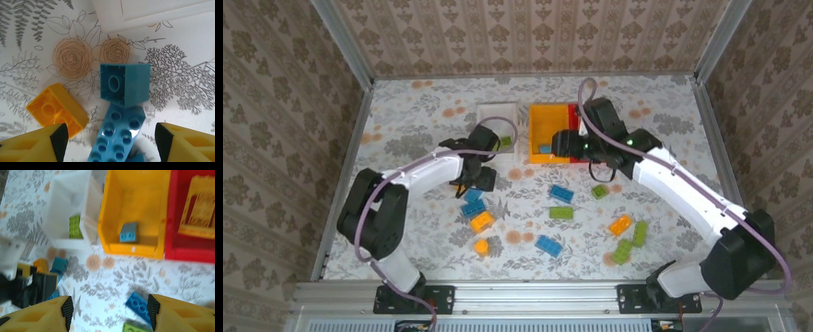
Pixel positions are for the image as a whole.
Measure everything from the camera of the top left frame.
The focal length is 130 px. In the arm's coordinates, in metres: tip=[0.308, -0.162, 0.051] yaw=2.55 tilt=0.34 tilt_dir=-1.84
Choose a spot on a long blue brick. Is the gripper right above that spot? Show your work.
Long blue brick: pixel (117, 135)
Where the gripper would land: (113, 120)
Error right in the image: about 0.004 m
Error up in the image: about -0.014 m
Image right, in the arm's axes = (cos(yaw), sin(yaw)) = (cos(2.55), sin(2.55)) = (-0.830, 0.558)
Image up, in the arm's axes = (-sin(yaw), cos(yaw)) = (-0.558, -0.830)
Move = error right * image right + error up * image up = 0.004 * (-0.830, 0.558) + (-0.014) * (-0.558, -0.830) = (0.004, 0.014) m
New position = tip + move = (0.308, -0.162) + (0.004, 0.014) = (0.312, -0.148) m
Distance to move = sqrt(0.004^2 + 0.014^2) = 0.015 m
Lined up (within 0.02 m)? 0.015 < 0.02, so yes
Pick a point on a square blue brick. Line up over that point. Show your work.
Square blue brick: pixel (124, 84)
Where the gripper would land: (113, 120)
Error right in the image: about 0.009 m
Error up in the image: about 0.031 m
Image right, in the arm's axes = (cos(yaw), sin(yaw)) = (cos(2.55), sin(2.55)) = (-0.830, 0.558)
Image up, in the arm's axes = (-sin(yaw), cos(yaw)) = (-0.558, -0.830)
Move = error right * image right + error up * image up = 0.009 * (-0.830, 0.558) + 0.031 * (-0.558, -0.830) = (-0.025, -0.021) m
New position = tip + move = (0.308, -0.162) + (-0.025, -0.021) = (0.283, -0.183) m
Distance to move = sqrt((-0.025)^2 + (-0.021)^2) = 0.033 m
Lined up already (within 0.02 m)? 0.033 >= 0.02, so no
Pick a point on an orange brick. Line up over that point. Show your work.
Orange brick: pixel (57, 109)
Where the gripper would land: (113, 120)
Error right in the image: about -0.048 m
Error up in the image: about 0.007 m
Image right, in the arm's axes = (cos(yaw), sin(yaw)) = (cos(2.55), sin(2.55)) = (-0.830, 0.558)
Image up, in the arm's axes = (-sin(yaw), cos(yaw)) = (-0.558, -0.830)
Move = error right * image right + error up * image up = -0.048 * (-0.830, 0.558) + 0.007 * (-0.558, -0.830) = (0.036, -0.033) m
New position = tip + move = (0.308, -0.162) + (0.036, -0.033) = (0.344, -0.195) m
Distance to move = sqrt(0.036^2 + (-0.033)^2) = 0.049 m
Lined up already (within 0.02 m)? 0.049 >= 0.02, so no
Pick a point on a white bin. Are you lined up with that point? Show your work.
White bin: pixel (151, 10)
Where the gripper would land: (113, 120)
Error right in the image: about 0.025 m
Error up in the image: about 0.078 m
Image right, in the arm's axes = (cos(yaw), sin(yaw)) = (cos(2.55), sin(2.55)) = (-0.830, 0.558)
Image up, in the arm's axes = (-sin(yaw), cos(yaw)) = (-0.558, -0.830)
Move = error right * image right + error up * image up = 0.025 * (-0.830, 0.558) + 0.078 * (-0.558, -0.830) = (-0.064, -0.051) m
New position = tip + move = (0.308, -0.162) + (-0.064, -0.051) = (0.244, -0.213) m
Distance to move = sqrt((-0.064)^2 + (-0.051)^2) = 0.082 m
Lined up (within 0.02 m)? 0.082 >= 0.02, so no
